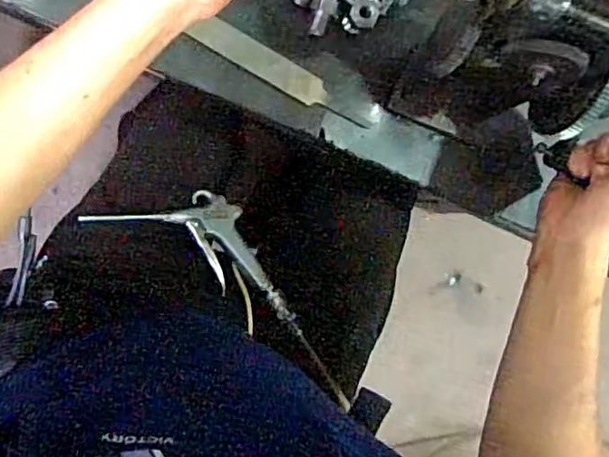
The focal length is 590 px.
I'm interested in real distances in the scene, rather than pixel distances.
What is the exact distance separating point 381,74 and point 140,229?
275mm

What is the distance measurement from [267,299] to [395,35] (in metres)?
0.281

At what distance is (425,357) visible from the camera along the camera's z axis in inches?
48.34

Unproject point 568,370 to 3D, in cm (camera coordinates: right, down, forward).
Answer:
(19.2, 10.4, 46.9)

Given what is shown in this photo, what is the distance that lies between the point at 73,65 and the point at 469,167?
356 millimetres

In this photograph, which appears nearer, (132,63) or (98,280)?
(132,63)

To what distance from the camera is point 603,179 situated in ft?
1.580

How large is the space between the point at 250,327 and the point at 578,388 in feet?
0.923

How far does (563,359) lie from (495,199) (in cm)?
14.5

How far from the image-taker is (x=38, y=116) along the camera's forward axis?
0.969 feet

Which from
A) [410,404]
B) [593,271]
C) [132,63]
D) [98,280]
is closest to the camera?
[132,63]

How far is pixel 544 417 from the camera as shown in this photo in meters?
0.473

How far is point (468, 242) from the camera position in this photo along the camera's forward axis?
1.210 metres

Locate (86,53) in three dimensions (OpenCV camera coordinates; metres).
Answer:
(-0.114, -0.092, 0.292)

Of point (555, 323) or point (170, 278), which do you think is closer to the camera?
point (555, 323)

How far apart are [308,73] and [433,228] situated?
2.644 feet

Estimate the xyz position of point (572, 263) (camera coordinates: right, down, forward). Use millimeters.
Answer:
(196, 25, 470)

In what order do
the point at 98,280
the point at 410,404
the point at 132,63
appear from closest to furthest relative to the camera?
the point at 132,63
the point at 98,280
the point at 410,404

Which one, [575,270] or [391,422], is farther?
[391,422]

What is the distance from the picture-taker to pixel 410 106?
0.515m

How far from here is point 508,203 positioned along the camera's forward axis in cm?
55.0

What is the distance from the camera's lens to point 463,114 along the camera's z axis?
519 millimetres

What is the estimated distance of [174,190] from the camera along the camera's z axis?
24.13 inches
